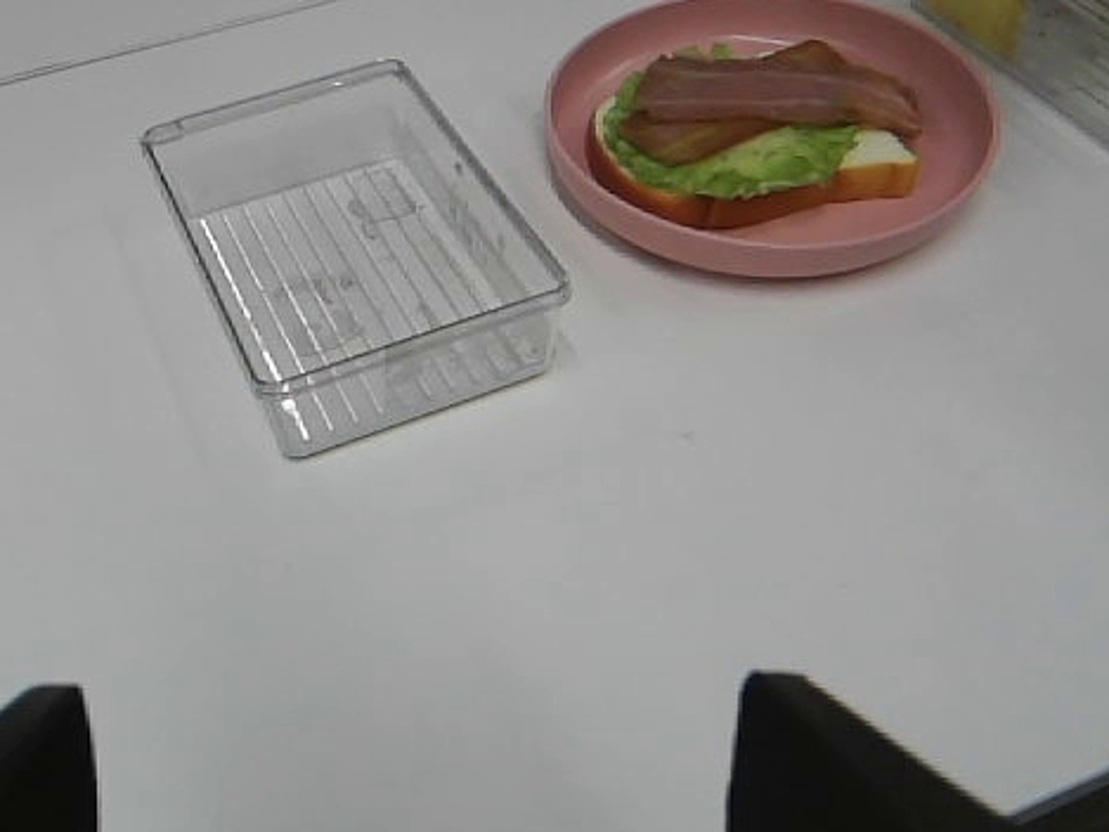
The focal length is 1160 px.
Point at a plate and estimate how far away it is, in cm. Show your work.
Position in the image: (845, 235)
Opposite edges: (547, 133), (999, 133)
Apparent size = 999 - 547 = 452 px
True size ≈ 20.4 cm
Depth = focal length × true size / apparent size = 1160 × 20.4 / 452 = 52.4 cm
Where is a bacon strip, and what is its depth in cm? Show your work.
Position in the image: (802, 81)
Opposite edges: (643, 76), (910, 91)
Apparent size = √((910 - 643)² + (91 - 76)²) = 267 px
True size ≈ 12.8 cm
Depth = focal length × true size / apparent size = 1160 × 12.8 / 267 = 55.6 cm
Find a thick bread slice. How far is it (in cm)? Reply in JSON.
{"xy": [880, 169], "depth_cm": 53.7}
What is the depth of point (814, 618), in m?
0.411
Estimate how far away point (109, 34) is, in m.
0.697
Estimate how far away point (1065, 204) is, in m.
0.547
